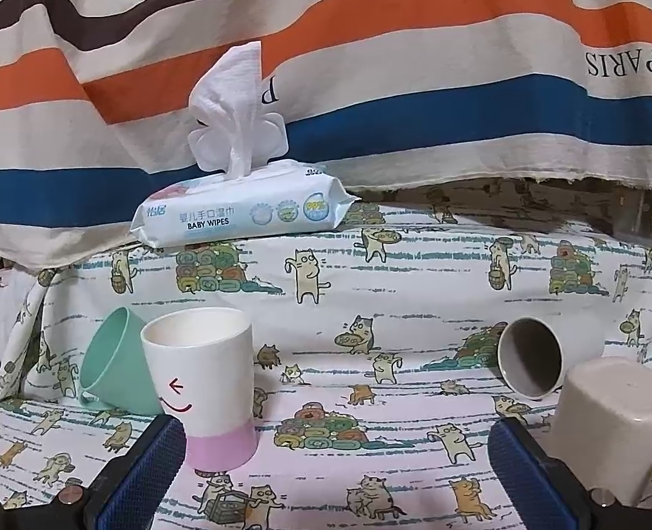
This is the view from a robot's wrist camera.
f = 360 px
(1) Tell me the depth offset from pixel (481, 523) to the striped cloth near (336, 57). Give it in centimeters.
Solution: 19 centimeters
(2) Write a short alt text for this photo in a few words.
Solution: Cups and baby wipes on cat-print fabric
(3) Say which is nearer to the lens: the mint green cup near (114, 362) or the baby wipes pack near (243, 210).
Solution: The mint green cup
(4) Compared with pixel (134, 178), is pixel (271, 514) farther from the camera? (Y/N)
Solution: N
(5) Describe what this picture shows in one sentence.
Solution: Several cups, some tipped over, and a pack of baby wipes rest on cat-patterned fabric below a striped cloth, with two dark gripper fingers at the bottom.
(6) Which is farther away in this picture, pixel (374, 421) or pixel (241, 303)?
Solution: Pixel (241, 303)
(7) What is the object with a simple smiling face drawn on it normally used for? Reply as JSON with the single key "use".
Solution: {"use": "holding drinks"}
